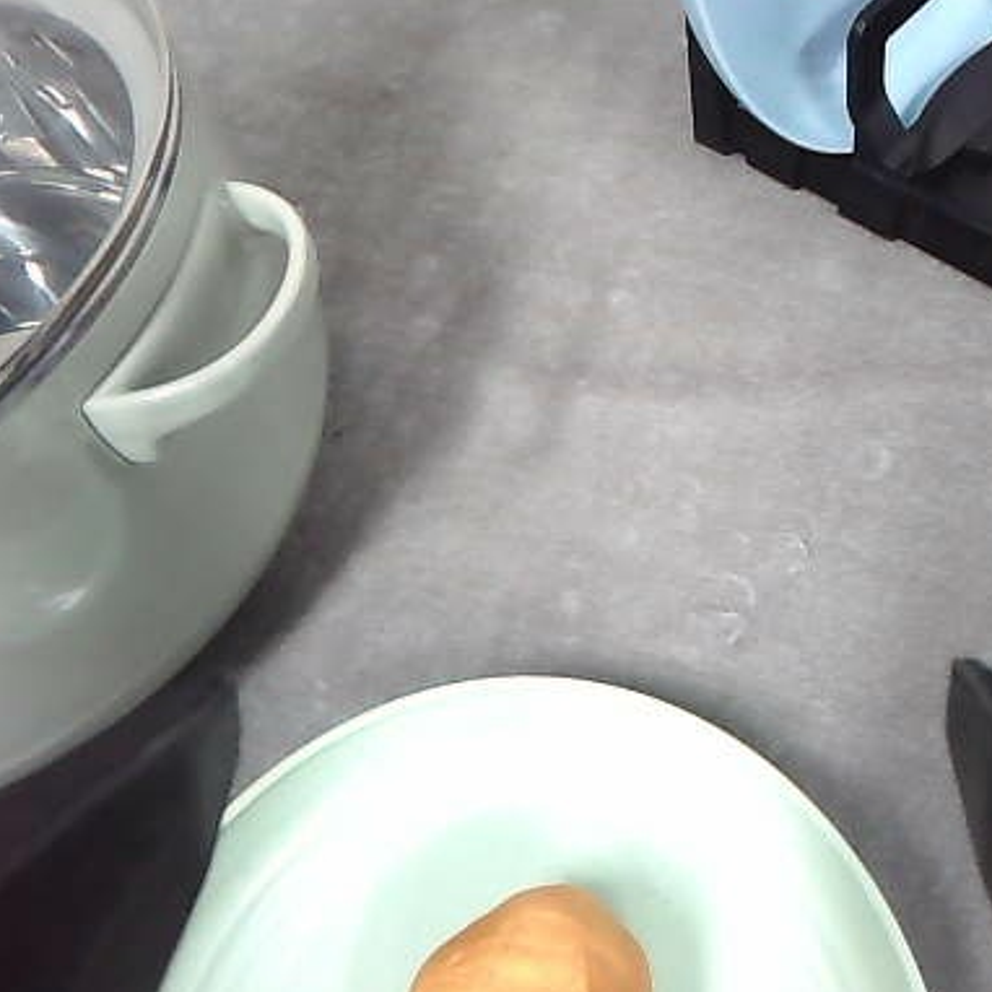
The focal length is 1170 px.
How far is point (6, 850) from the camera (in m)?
0.086
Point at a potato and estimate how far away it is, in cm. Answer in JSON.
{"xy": [546, 972], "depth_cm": 24.4}
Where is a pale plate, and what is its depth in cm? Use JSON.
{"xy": [463, 795], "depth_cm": 32.0}
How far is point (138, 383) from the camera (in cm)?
27.0
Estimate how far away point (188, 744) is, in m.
0.109
